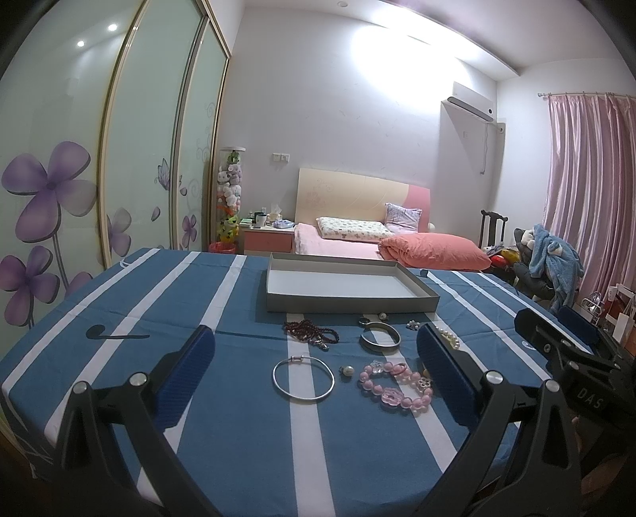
Please tell me the depth of the surface at 293,127 as seen from the camera. (Unit: feet)
It's roughly 7.1 feet from the lens.
Find the distance between the surface at 436,271 and the camera. (Unit: feet)
I'd say 2.3 feet.
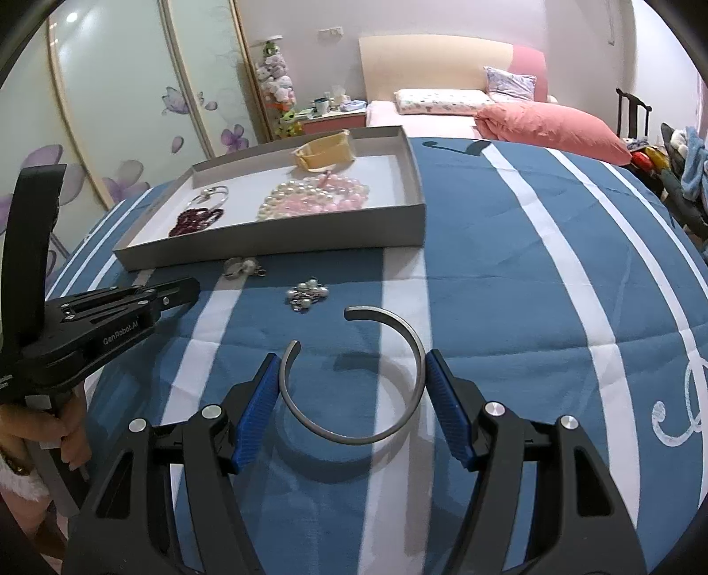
Please tell me the depth of the surface at 558,297 as seen from the camera. (Unit: feet)
It's roughly 0.5 feet from the lens.
Find the distance between the surface at 193,237 and the camera. (Unit: feet)
I'd say 0.6 feet.
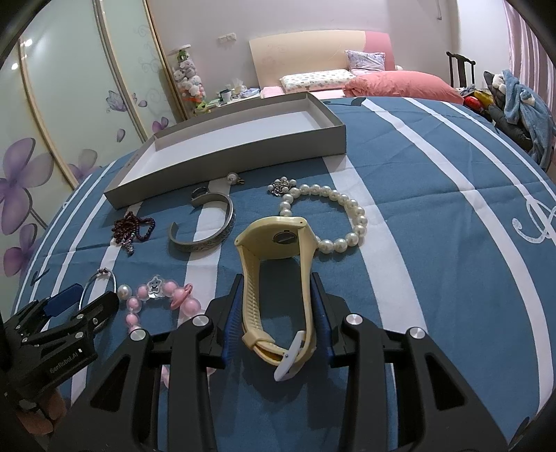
Please tell me the depth of the surface at 255,111 as seen from the camera. (Unit: feet)
It's roughly 1.2 feet from the lens.
Find the distance between the surface at 208,281 and the camera. (Unit: feet)
I'd say 0.5 feet.
